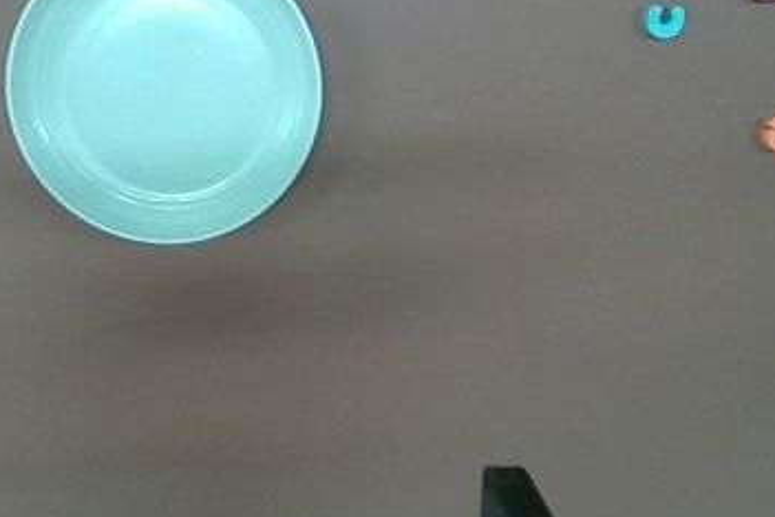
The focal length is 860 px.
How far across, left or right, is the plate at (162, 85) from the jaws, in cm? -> 7.0 centimeters to the left
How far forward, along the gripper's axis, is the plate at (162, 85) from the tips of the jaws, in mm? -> 402 millimeters
